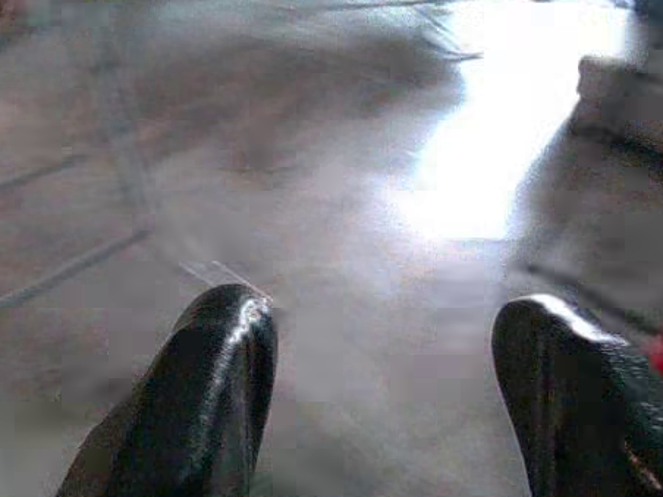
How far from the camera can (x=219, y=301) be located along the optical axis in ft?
0.296

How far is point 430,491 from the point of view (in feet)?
2.663

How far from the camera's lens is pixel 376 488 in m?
0.803

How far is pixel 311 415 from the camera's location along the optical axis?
857 millimetres

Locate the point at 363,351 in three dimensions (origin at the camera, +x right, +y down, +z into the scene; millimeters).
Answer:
(51, 165, 947)

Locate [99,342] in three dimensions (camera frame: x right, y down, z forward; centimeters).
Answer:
(-34.3, 14.0, 88.2)

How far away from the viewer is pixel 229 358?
0.074 meters

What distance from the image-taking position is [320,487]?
2.610 feet

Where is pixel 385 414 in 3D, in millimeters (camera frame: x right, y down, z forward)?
(80, 248, 877)

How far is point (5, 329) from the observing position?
0.876 m

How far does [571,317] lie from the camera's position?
0.275 ft

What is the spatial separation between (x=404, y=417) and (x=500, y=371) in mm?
816

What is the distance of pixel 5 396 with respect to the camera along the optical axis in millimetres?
814
